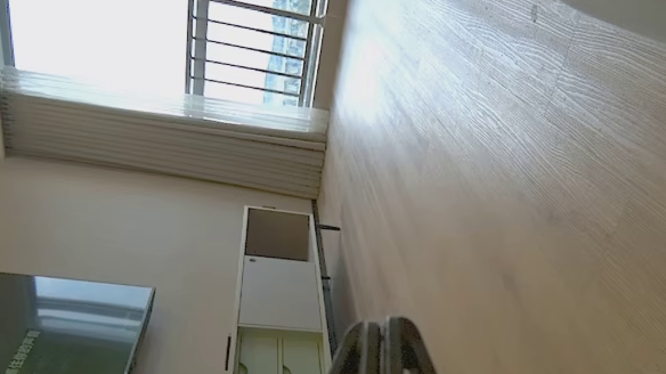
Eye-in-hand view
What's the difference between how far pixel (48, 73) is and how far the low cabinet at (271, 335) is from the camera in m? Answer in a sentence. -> From the viewpoint, pixel (48, 73) is farther than the low cabinet at (271, 335) by approximately 1.80 meters.
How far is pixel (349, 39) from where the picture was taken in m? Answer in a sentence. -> The depth of pixel (349, 39) is 3.32 meters.
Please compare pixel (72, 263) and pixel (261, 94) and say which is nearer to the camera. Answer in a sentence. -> Checking pixel (72, 263) against pixel (261, 94), the one with less depth is pixel (72, 263).
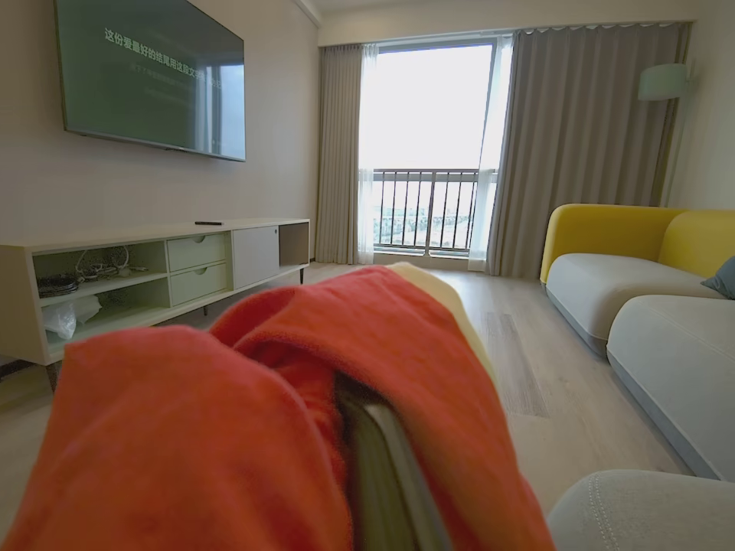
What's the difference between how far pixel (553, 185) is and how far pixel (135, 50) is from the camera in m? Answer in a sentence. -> From the viewpoint, pixel (553, 185) is farther than pixel (135, 50) by approximately 1.88 meters.
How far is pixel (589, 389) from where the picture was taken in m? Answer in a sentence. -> The depth of pixel (589, 389) is 1.44 meters.
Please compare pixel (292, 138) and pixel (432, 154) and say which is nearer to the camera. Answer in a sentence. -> Checking pixel (292, 138) against pixel (432, 154), the one with less depth is pixel (292, 138).
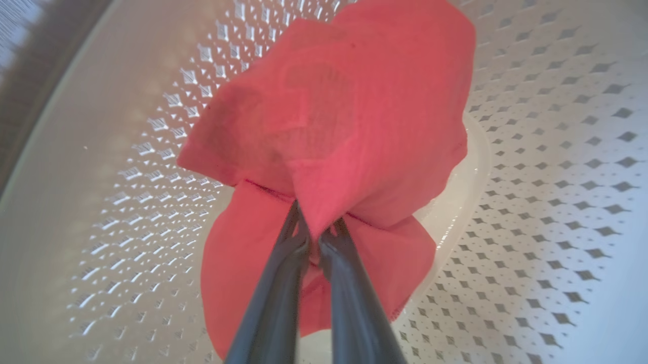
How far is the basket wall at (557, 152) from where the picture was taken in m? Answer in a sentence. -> The depth of the basket wall at (557, 152) is 0.14 meters.
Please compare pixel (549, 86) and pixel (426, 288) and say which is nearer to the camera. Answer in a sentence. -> Checking pixel (549, 86) against pixel (426, 288), the one with less depth is pixel (549, 86).
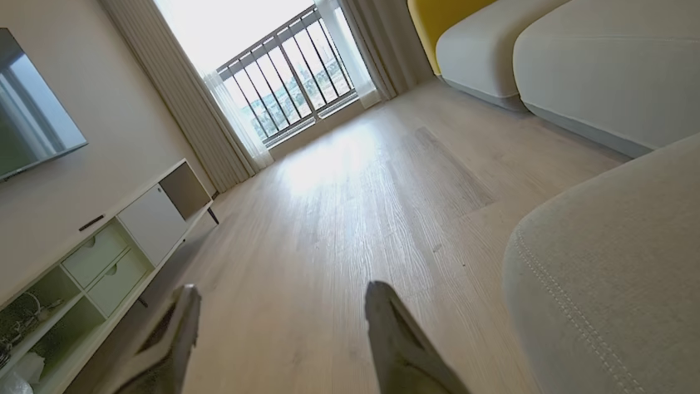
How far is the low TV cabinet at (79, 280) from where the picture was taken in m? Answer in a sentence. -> The depth of the low TV cabinet at (79, 280) is 1.41 meters.
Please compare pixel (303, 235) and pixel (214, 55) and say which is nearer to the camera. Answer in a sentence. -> Checking pixel (303, 235) against pixel (214, 55), the one with less depth is pixel (303, 235).
